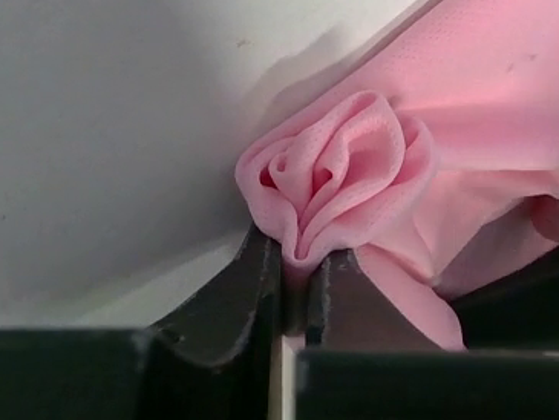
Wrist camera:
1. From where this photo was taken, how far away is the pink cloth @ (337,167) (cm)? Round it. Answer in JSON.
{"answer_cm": 14}
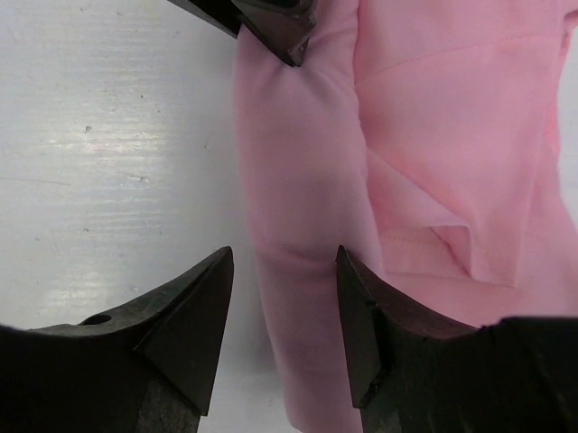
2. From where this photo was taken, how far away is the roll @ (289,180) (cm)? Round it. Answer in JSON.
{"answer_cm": 15}
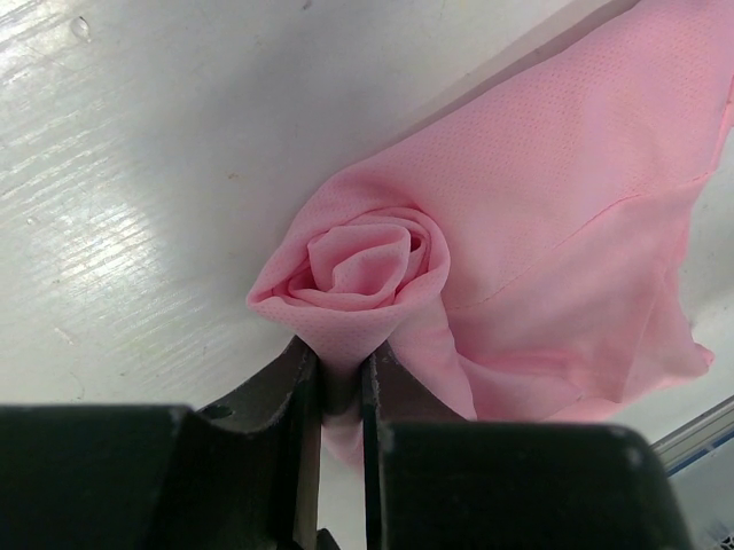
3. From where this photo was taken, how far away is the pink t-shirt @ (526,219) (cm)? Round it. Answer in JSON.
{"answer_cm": 16}
